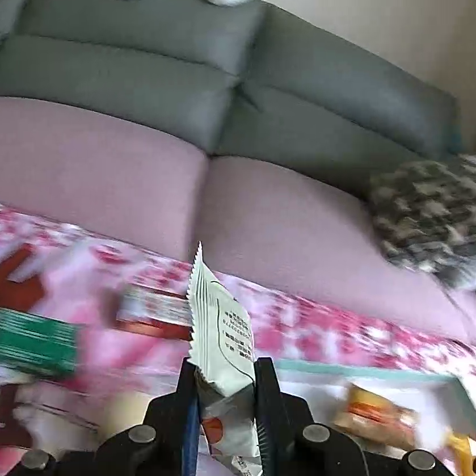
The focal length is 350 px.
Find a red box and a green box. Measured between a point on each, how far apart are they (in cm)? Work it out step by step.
Red box: at (157, 312), depth ≈ 32.0 cm
Green box: at (32, 343), depth ≈ 23.8 cm
Gap in the image plane ≈ 8.8 cm
Depth gap = 32.0 - 23.8 = 8.2 cm
Distance = √(gap in the image plane² + depth gap²) = √(8.8² + 8.2²) = 12.0 cm
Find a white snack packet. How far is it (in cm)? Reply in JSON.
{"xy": [222, 337], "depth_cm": 11.4}
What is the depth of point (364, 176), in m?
0.943
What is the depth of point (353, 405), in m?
0.292
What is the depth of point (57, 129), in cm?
65.1
